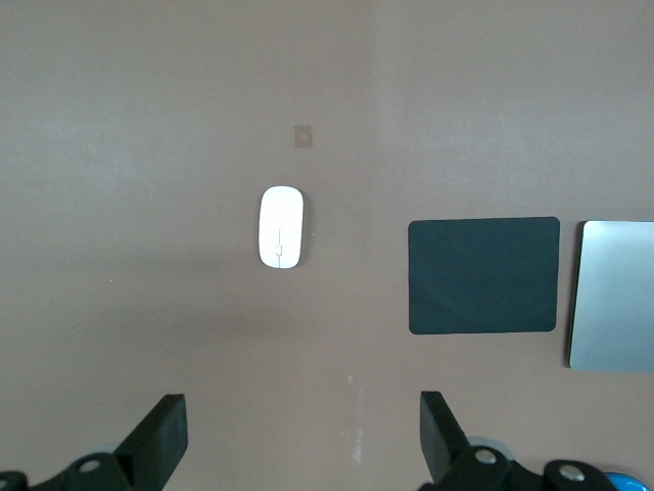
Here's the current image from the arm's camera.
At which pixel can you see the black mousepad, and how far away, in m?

(x=485, y=274), 0.551 meters

